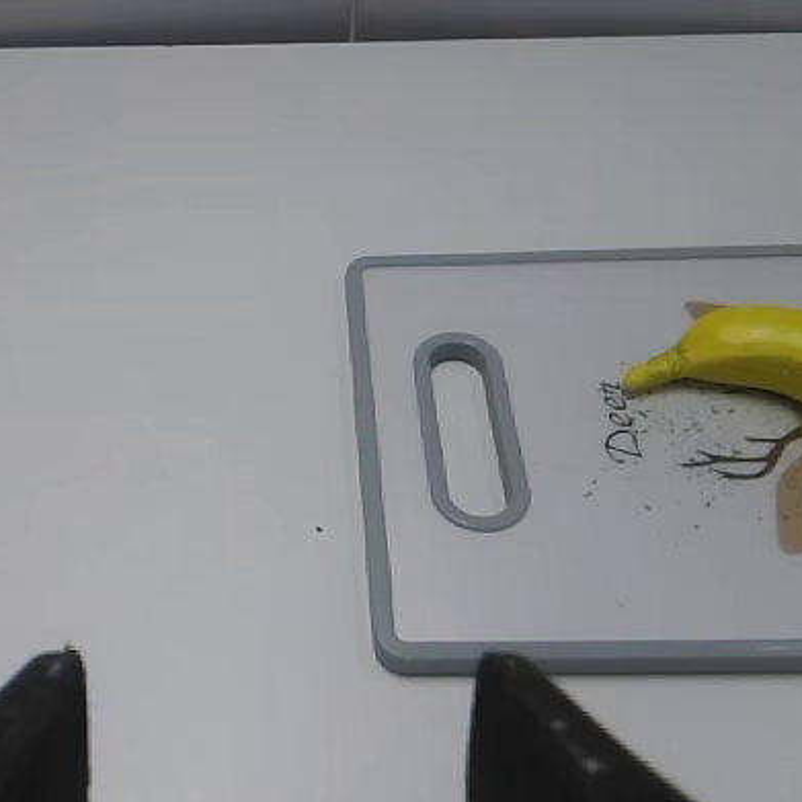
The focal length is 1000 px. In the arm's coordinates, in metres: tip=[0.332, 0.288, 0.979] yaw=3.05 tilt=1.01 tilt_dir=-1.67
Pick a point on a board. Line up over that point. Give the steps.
Board: pixel (370, 470)
Going straight down, the gripper lands: below the image
Error right in the image ≈ 0.046 m
Error up in the image ≈ 0.209 m
Image right, in the arm's axes = (cos(yaw), sin(yaw)) = (cos(3.05), sin(3.05)) = (-0.996, 0.091)
Image up, in the arm's axes = (-sin(yaw), cos(yaw)) = (-0.091, -0.996)
Move = error right · image right + error up · image up = 0.046 · (-0.996, 0.091) + 0.209 · (-0.091, -0.996) = (-0.065, -0.204) m
New position = tip + move = (0.332, 0.288) + (-0.065, -0.204) = (0.267, 0.084) m
Distance to move = √((-0.065)² + (-0.204)²) = 0.214 m
Lined up to begin with (within 0.02 m)? 0.214 ≥ 0.02, so no
